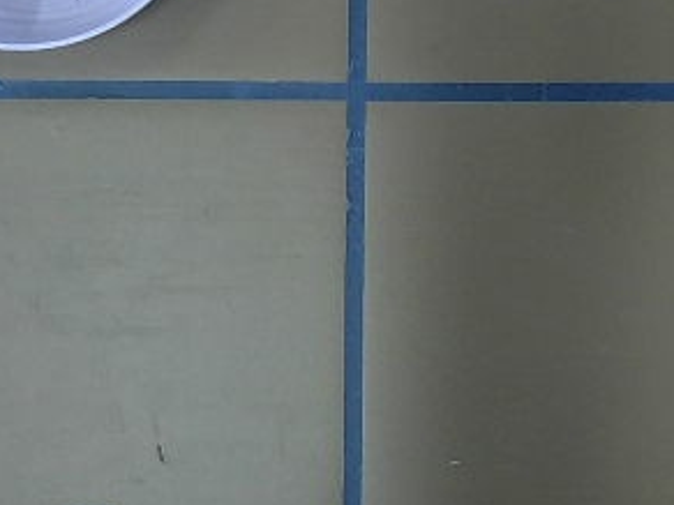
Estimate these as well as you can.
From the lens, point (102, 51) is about 556 mm away.
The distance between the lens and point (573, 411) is 572 mm.
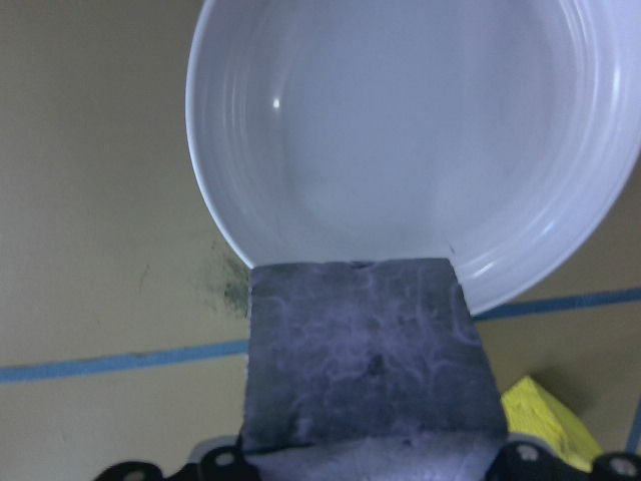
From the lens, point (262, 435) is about 102 mm away.
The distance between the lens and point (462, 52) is 206 mm.
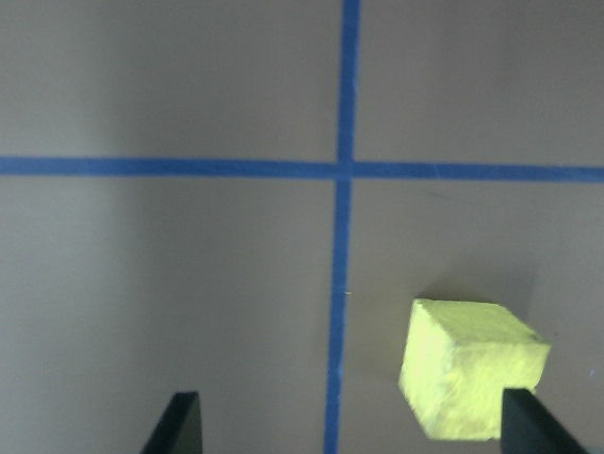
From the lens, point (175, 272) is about 292 mm away.
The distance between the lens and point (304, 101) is 272 mm.
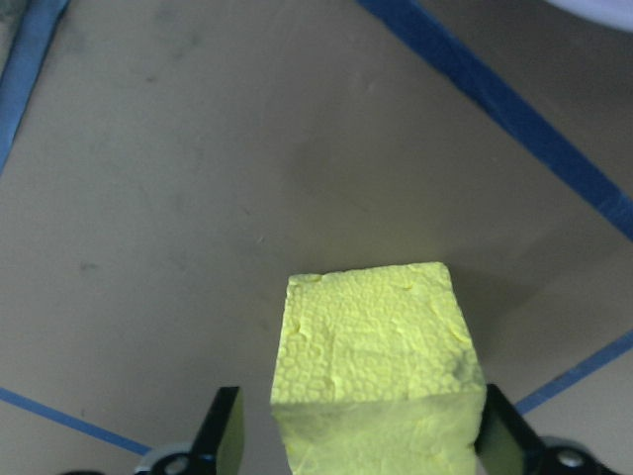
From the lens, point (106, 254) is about 173 mm away.
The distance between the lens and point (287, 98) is 140 mm.
